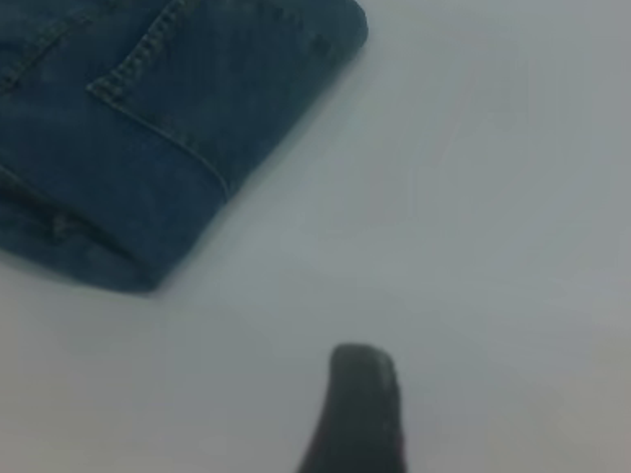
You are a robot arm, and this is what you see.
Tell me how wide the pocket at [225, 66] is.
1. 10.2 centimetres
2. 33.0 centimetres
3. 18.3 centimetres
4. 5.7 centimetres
1
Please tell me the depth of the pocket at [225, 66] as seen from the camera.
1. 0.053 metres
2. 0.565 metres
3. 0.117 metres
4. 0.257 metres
2
